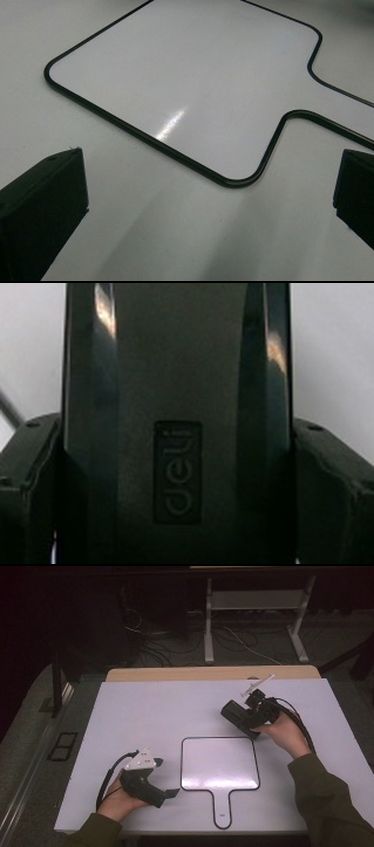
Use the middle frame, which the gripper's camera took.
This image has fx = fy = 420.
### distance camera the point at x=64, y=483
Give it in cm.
approximately 7.6 cm

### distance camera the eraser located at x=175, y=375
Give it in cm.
approximately 7.9 cm

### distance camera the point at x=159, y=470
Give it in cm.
approximately 7.5 cm

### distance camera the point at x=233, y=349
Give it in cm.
approximately 8.1 cm

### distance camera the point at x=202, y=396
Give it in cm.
approximately 7.8 cm

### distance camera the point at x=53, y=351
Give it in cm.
approximately 16.7 cm

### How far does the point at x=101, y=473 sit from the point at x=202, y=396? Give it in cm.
approximately 2.3 cm

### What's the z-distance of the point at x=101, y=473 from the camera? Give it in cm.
approximately 7.5 cm

